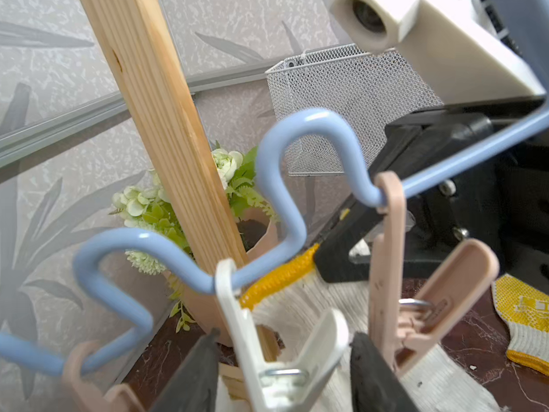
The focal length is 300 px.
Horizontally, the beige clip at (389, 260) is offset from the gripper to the right.
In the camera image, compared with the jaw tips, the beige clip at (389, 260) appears higher.
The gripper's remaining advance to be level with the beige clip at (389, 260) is 18 millimeters.
